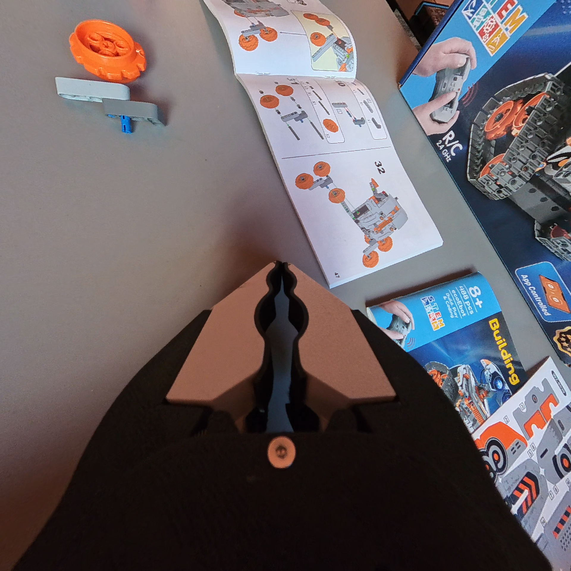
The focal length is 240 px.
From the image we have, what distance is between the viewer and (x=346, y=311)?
0.095m

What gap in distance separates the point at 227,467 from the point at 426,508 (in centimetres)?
3.7

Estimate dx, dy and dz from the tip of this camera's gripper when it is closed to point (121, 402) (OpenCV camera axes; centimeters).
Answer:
(-4.2, 4.4, -9.0)

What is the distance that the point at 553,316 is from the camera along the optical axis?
0.208 m

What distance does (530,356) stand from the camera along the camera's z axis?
205 mm

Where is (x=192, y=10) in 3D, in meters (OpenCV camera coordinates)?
(-0.076, -0.225, 0.196)

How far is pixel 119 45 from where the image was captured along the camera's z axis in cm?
15.3

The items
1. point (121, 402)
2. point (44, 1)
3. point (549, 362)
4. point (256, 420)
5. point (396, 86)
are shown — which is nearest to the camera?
point (121, 402)

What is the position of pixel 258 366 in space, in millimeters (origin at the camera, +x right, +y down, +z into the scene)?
(-8, 25, 73)

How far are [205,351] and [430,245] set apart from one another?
20.5 centimetres

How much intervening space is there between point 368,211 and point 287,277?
112 mm

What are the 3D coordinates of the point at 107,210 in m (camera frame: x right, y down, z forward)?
(-0.100, -0.042, 0.134)

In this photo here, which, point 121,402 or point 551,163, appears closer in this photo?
point 121,402

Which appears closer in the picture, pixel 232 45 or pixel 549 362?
pixel 232 45

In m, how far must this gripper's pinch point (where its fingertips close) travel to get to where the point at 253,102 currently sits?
0.130

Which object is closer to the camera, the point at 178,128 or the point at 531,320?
the point at 178,128

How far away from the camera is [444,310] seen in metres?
0.182

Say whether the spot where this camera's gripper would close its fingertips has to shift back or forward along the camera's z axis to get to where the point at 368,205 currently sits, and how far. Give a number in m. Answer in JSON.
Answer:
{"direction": "forward", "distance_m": 0.042}

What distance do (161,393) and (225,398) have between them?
0.059ft

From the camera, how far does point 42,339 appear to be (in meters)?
0.110

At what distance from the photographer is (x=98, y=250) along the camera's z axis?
0.416 feet

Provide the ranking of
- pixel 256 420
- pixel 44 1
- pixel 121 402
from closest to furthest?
pixel 121 402
pixel 256 420
pixel 44 1

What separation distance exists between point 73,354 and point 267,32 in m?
0.265

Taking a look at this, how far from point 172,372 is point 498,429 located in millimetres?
223

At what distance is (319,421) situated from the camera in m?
0.136

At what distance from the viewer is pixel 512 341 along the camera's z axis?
7.78 inches

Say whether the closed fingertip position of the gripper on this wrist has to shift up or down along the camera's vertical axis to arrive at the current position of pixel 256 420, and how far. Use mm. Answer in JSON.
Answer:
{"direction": "down", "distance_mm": 85}
